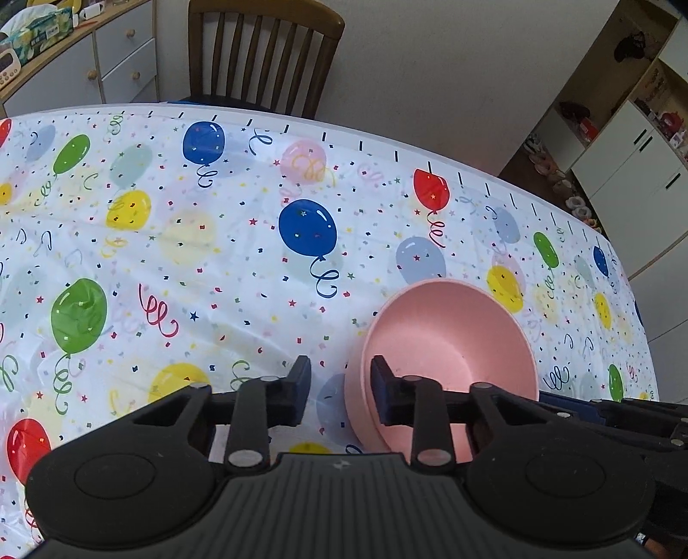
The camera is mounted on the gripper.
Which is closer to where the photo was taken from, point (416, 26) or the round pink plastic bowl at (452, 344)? round pink plastic bowl at (452, 344)
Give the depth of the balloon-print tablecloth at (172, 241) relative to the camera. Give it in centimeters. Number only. 19.9
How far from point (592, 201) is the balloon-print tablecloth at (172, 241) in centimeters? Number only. 249.5
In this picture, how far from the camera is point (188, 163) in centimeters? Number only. 23.2
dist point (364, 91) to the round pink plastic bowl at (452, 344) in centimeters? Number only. 90.1
